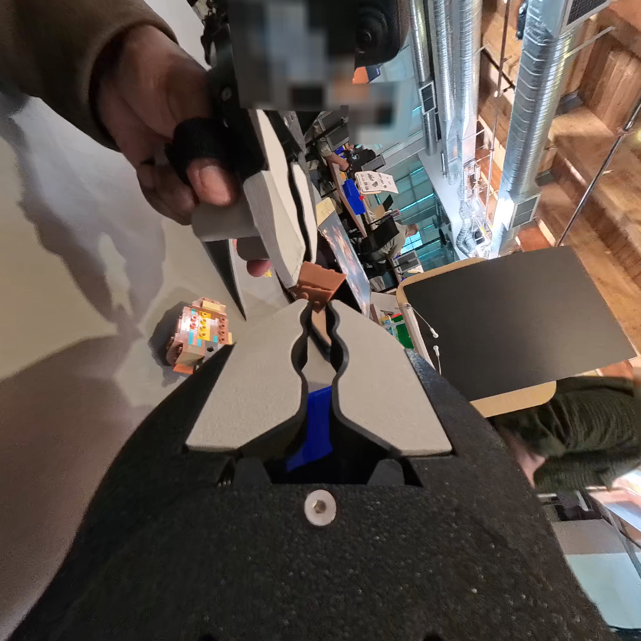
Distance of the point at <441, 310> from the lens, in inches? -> 24.2 in.
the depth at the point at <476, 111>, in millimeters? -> Roughly 4858 mm.
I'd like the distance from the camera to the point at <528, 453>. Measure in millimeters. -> The camera is 954 mm from the point at <528, 453>.
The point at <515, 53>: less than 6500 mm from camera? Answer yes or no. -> yes
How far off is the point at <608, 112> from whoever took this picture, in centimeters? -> Approximately 288.8 cm.
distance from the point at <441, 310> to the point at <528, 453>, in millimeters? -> Approximately 757 mm.
